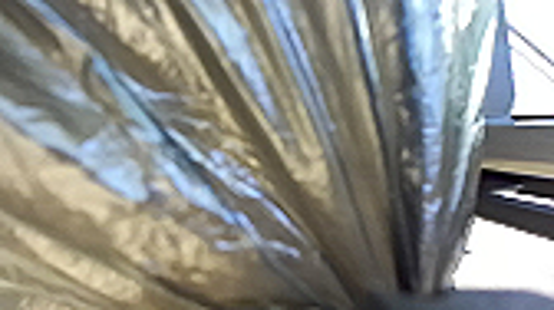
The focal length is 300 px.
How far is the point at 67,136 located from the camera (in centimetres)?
8.4

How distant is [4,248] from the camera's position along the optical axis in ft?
0.280

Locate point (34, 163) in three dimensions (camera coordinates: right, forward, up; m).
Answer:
(-0.066, 0.082, -0.002)

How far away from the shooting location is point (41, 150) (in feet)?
0.269

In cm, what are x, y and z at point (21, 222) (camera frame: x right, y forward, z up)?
(-7.1, 8.4, -1.9)

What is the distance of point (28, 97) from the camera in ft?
0.262

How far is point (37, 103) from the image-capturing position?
8.1 cm

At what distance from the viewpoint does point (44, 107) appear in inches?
3.20

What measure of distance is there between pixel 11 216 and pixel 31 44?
0.047 metres

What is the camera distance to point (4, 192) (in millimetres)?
83

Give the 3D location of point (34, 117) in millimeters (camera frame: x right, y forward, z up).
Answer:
(-65, 81, 10)

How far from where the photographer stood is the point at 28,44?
7.9 cm

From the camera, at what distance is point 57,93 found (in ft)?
0.270
